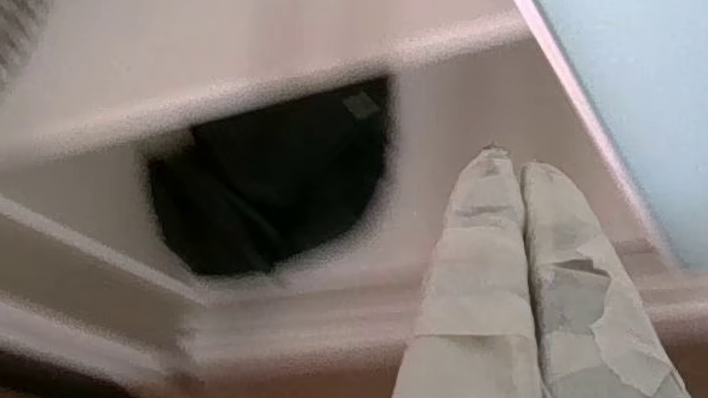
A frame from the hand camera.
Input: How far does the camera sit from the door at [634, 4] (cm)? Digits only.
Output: 47.7
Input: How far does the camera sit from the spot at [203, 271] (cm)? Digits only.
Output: 117.5
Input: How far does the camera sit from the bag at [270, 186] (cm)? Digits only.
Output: 113.9
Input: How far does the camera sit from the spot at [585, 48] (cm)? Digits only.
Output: 52.5
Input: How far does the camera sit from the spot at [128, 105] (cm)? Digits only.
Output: 79.4
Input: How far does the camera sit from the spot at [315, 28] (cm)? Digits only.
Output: 70.5
